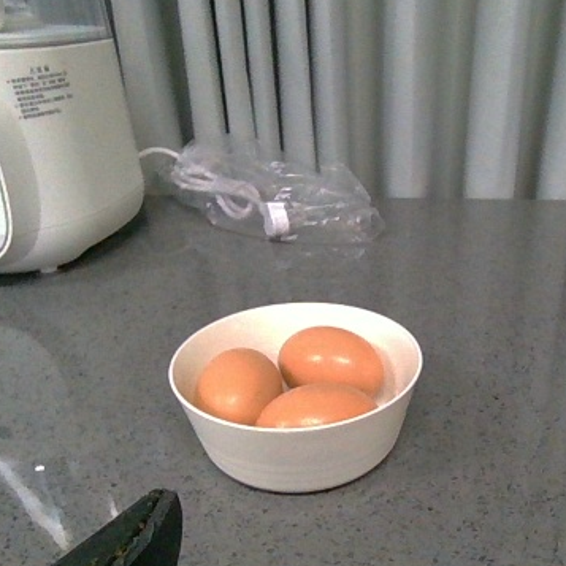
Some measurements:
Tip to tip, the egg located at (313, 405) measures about 5 centimetres.
